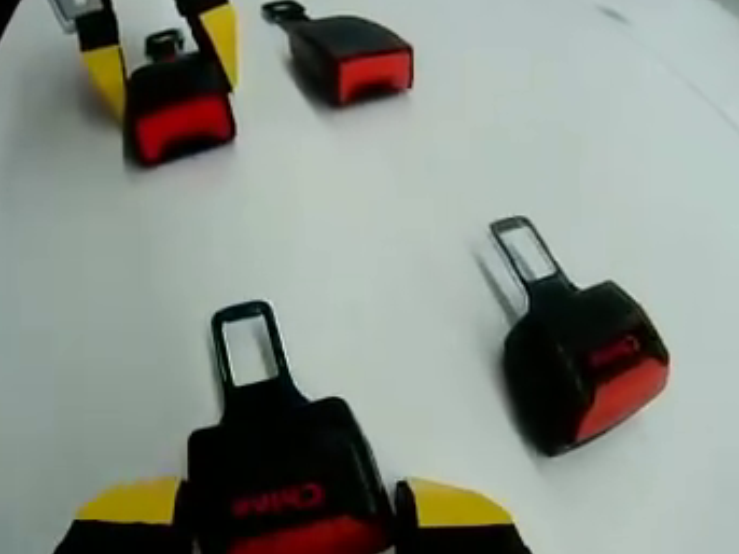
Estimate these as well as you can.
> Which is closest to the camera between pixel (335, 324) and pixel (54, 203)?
pixel (335, 324)
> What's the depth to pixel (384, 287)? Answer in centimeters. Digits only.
16.7
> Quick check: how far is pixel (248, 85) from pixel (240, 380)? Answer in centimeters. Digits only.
17.8
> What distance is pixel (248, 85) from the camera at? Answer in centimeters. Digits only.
24.1
